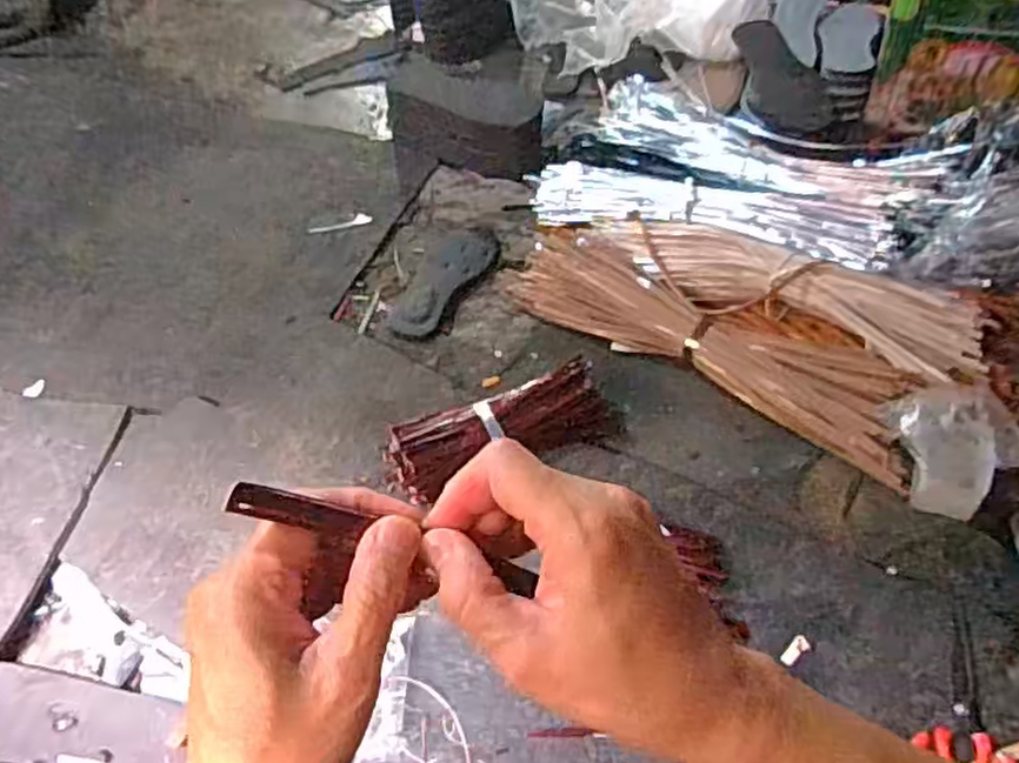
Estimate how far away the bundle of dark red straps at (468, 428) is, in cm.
92.1
